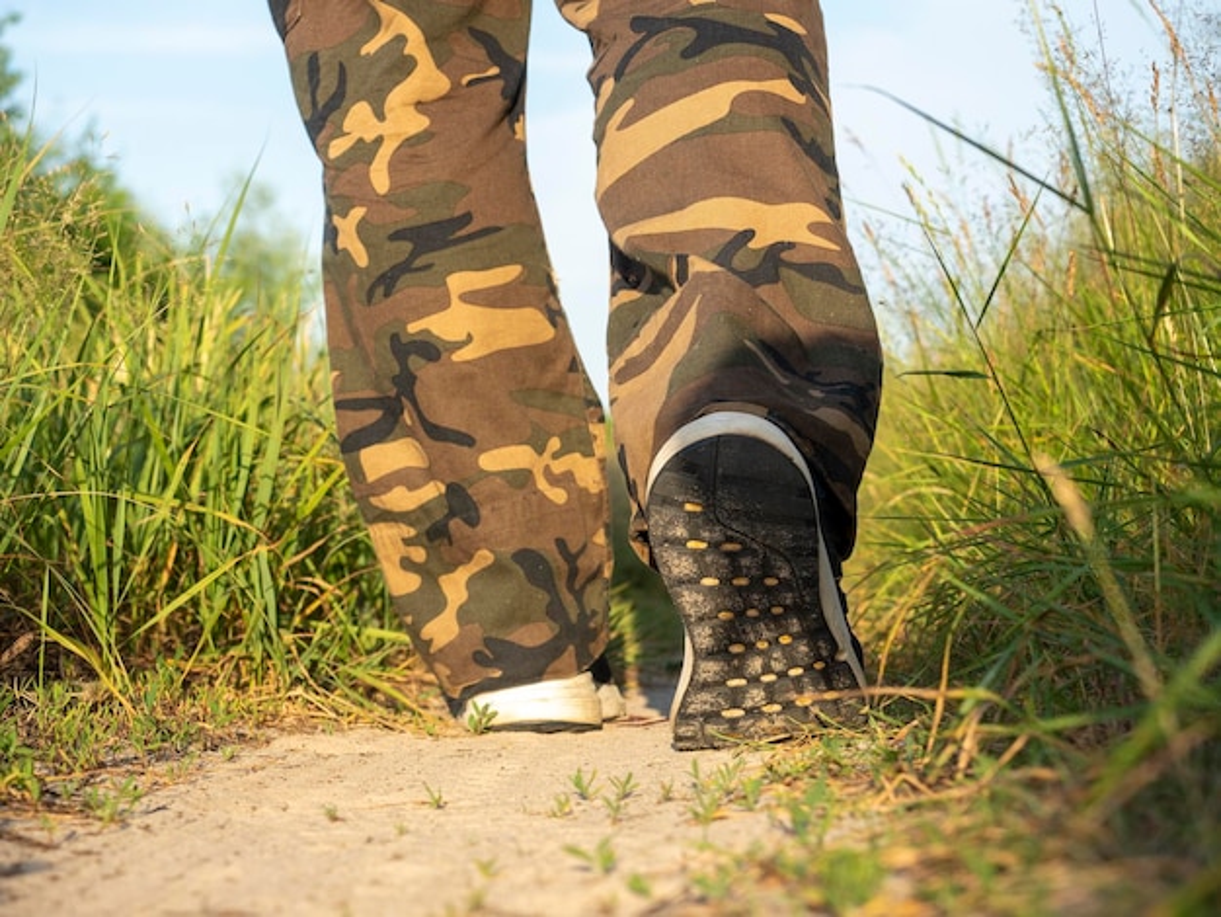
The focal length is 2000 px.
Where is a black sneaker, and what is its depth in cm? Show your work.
Position in the image: (748, 584)
Opposite edges: (716, 416), (779, 736)
Span in pixels = √((779 - 716)² + (736 - 416)²) = 326 px
Physical span ≈ 20.0 cm
Depth = focal length × physical span / span in pixels = 2000 × 20.0 / 326 = 122.7 cm
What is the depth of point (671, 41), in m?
1.319
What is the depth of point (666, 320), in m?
1.310
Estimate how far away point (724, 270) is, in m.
1.281
